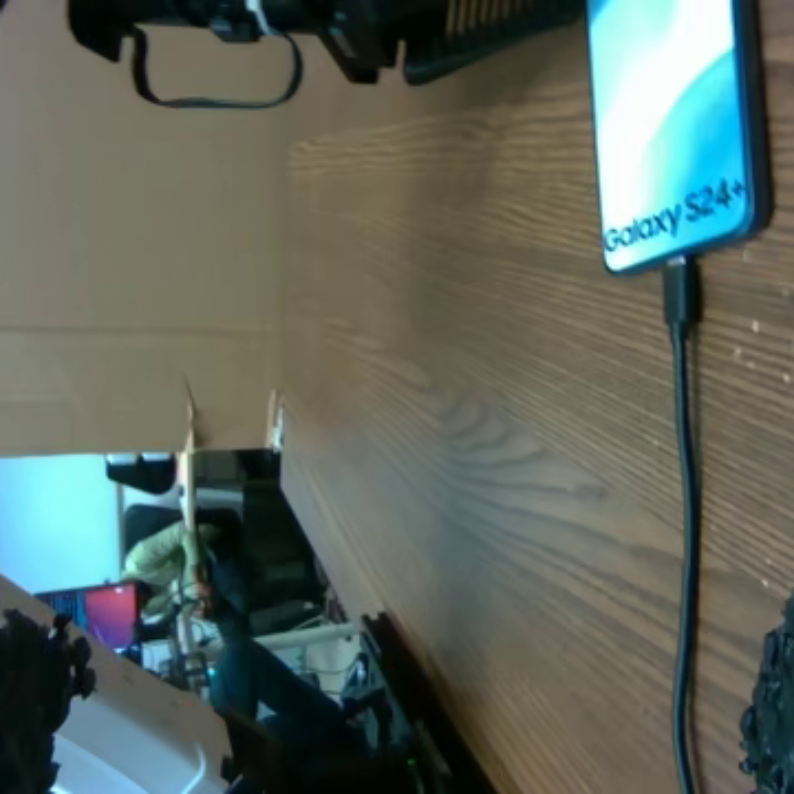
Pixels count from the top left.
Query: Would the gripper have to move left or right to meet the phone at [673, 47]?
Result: right
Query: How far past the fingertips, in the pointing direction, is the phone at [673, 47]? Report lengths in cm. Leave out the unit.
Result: 19.7
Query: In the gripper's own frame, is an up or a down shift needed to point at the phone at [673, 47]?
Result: up
